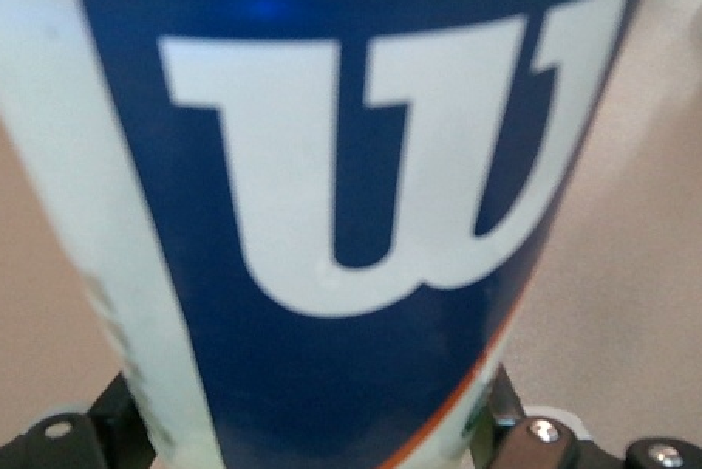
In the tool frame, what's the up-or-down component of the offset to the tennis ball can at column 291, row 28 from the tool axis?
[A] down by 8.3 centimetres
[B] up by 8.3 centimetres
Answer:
B
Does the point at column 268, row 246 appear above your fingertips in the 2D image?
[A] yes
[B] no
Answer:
A
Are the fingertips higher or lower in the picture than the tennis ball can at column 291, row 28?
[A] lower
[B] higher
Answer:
A
